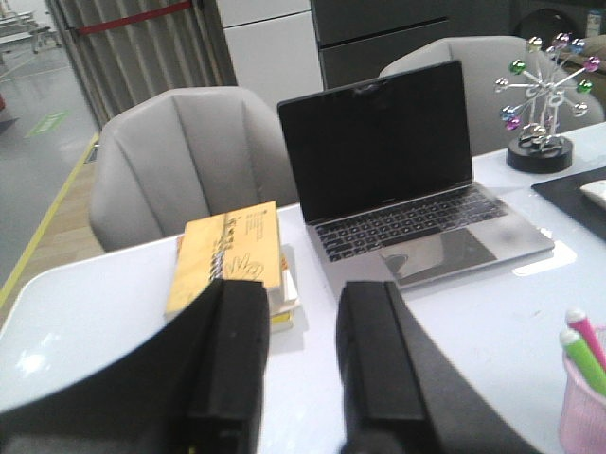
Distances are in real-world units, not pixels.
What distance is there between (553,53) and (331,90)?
0.356m

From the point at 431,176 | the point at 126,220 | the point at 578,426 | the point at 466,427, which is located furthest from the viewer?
the point at 126,220

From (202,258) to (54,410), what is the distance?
23.10 inches

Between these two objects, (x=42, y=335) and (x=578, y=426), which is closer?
(x=578, y=426)

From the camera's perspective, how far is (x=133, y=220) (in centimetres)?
99.5

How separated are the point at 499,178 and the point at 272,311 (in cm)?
47.2

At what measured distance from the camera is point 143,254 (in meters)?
0.789

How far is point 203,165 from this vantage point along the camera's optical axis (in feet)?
3.570

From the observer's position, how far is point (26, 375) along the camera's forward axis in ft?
1.960

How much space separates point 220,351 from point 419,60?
41.18 inches

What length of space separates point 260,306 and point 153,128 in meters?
1.004

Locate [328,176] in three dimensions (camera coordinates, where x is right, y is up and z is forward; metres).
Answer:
(0.039, 0.048, 0.743)

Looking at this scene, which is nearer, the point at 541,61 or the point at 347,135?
the point at 347,135

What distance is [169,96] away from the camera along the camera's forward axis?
1.063 meters

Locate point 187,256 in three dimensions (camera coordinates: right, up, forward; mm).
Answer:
(-163, -71, 649)

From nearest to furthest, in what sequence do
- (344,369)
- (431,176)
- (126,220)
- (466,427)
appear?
1. (466,427)
2. (344,369)
3. (431,176)
4. (126,220)

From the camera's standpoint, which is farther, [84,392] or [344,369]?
[344,369]

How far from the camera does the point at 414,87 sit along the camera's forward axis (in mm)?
720

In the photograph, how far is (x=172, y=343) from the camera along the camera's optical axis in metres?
0.084

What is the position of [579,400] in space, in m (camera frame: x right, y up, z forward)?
(0.210, -0.149, 0.357)

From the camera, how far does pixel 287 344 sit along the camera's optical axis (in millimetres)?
563

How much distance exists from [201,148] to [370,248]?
553 millimetres

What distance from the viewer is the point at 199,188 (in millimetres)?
1099
